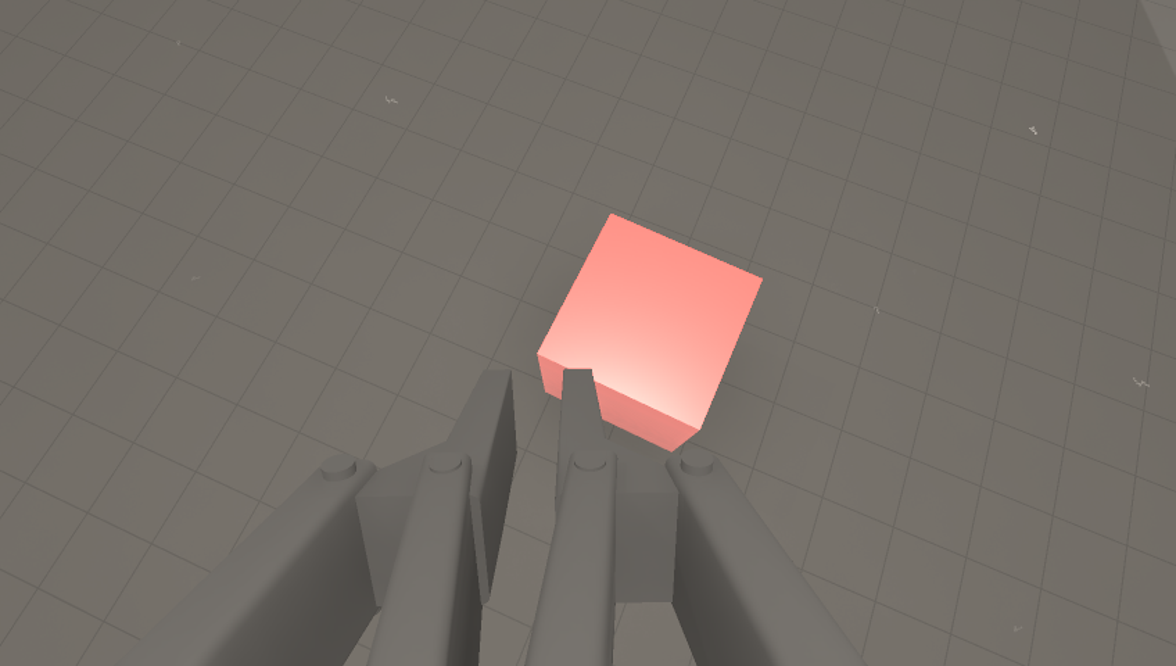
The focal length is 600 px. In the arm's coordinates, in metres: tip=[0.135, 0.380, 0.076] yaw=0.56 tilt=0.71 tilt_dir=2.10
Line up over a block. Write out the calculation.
Block: pixel (649, 330)
Where the gripper would land if lowered vertically: (553, 460)
Error right in the picture ≈ 0.029 m
Error up in the picture ≈ 0.030 m
Picture right, in the arm's axes = (cos(yaw), sin(yaw)) = (cos(0.56), sin(0.56)) = (0.847, 0.531)
Picture up, in the arm's axes = (-sin(yaw), cos(yaw)) = (-0.531, 0.847)
Move = error right * picture right + error up * picture up = 0.029 * (0.847, 0.531) + 0.030 * (-0.531, 0.847) = (0.009, 0.041) m
Goal = tip + move = (0.135, 0.380) + (0.009, 0.041) = (0.144, 0.421) m
Distance to move = sqrt(0.009^2 + 0.041^2) = 0.042 m
Already lined up (within 0.02 m)? 0.042 >= 0.02, so no
